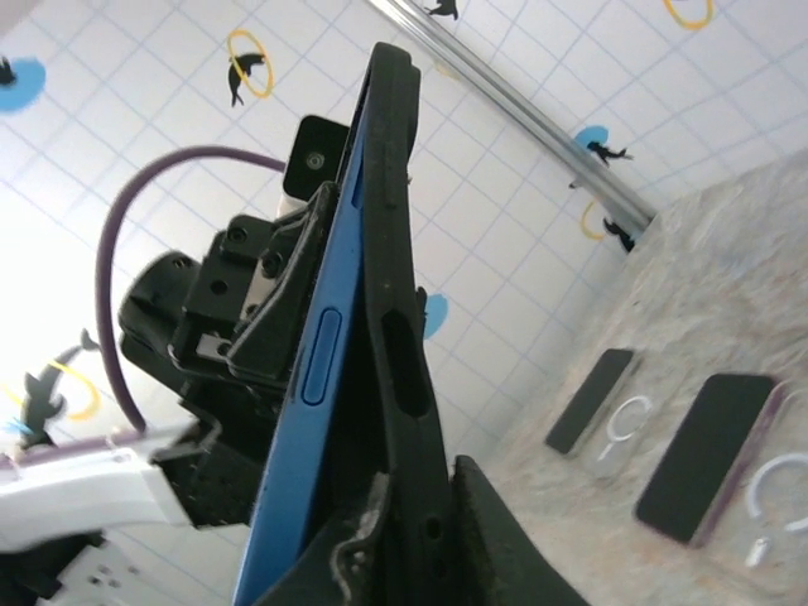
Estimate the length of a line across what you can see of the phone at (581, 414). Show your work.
Actual size ≈ 14.3 cm
Opposite edges: (557, 450), (625, 350)
Size in pixels = sqrt((625 - 557)^2 + (450 - 350)^2) = 121 px
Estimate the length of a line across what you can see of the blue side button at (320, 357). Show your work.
Actual size ≈ 1.9 cm
Opposite edges: (310, 405), (332, 310)
Size in pixels = sqrt((332 - 310)^2 + (405 - 310)^2) = 98 px
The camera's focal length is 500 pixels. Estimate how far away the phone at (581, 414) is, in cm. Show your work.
Depth = focal length * actual size / size in pixels = 500 * 14.3 / 121 = 59.1 cm
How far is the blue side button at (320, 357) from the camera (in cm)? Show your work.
Depth = focal length * actual size / size in pixels = 500 * 1.9 / 98 = 9.7 cm
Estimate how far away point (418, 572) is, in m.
0.073
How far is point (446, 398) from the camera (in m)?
0.793
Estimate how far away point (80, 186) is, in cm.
71.6
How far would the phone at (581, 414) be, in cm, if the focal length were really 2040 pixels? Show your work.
Depth = focal length * actual size / size in pixels = 2040 * 14.3 / 121 = 241.1 cm
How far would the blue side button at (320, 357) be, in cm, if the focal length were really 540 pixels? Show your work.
Depth = focal length * actual size / size in pixels = 540 * 1.9 / 98 = 10.5 cm
